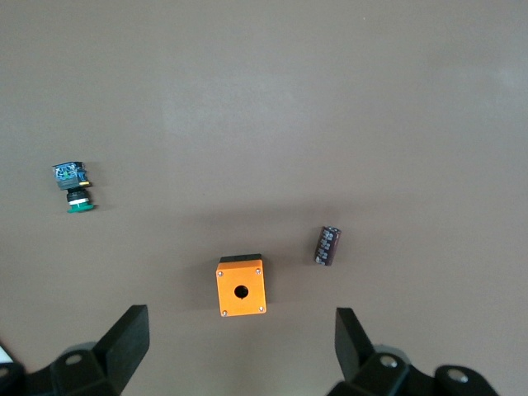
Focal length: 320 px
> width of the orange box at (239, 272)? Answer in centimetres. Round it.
about 7 cm
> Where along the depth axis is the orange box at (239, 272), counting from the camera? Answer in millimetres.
about 495 mm
